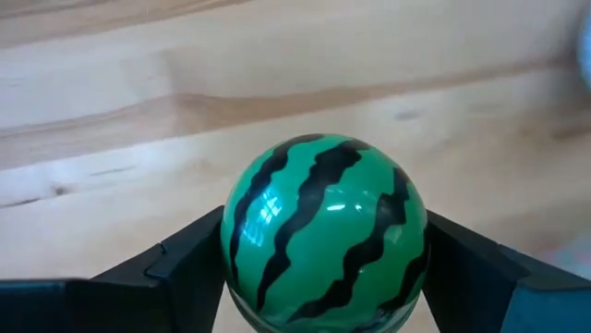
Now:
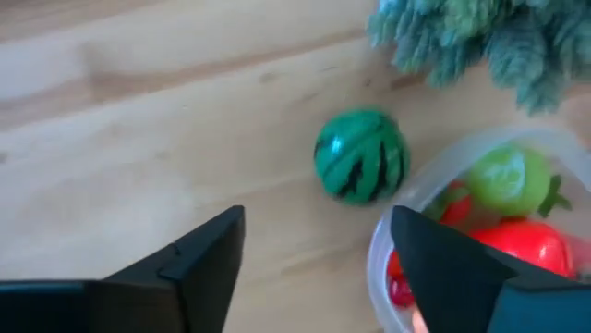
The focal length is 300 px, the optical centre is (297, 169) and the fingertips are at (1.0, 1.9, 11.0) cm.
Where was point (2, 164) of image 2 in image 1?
[64, 195]
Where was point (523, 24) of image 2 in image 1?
out of view
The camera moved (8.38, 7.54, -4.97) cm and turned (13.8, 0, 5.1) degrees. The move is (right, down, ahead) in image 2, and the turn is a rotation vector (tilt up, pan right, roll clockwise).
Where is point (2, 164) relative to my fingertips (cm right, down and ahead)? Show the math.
Same point in image 1: (64, 195)
Lens distortion: small
Corrected for the turn = (64, 195) rotated by (-13.8, 0, -5.1) degrees = (57, 293)
Shift in y = 293 − 164 = 129 px
Pixels from centre = 293 − 169 = 124 px
Depth = (focal length × move down − pixels from centre × move ahead) / shift = (300 × 7.54 − 124 × (-4.97)) / 129 = (2262 − (-616.28)) / 129 = 2878.28 / 129 = 22.3 cm
Right of the camera ≈ -22.2 cm
Down from the camera ≈ -0.4 cm
Offset = (right, down, depth) − fingertips = (-22.2, -0.4, 22.3) − (1.0, 1.9, 11.0) = (-23.2, -2.3, 11.3) cm
Is that point where the fingertips would close? no
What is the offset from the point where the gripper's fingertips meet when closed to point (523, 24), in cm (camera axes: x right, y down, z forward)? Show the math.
Same point in image 1: out of view, so can't triangulate
Depth ≈ 13.1 cm
Right of the camera = (x − centre x) × depth / focal length = (523 − 297) × 13.1 / 300 = 9.9 cm
Down from the camera = (y − centre y) × depth / focal length = (24 − 169) × 13.1 / 300 = -6.3 cm
Offset = (right, down, depth) − fingertips = (9.9, -6.3, 13.1) − (1.0, 1.9, 11.0) = (8.9, -8.2, 2.1) cm
Is that point where the fingertips would close? no
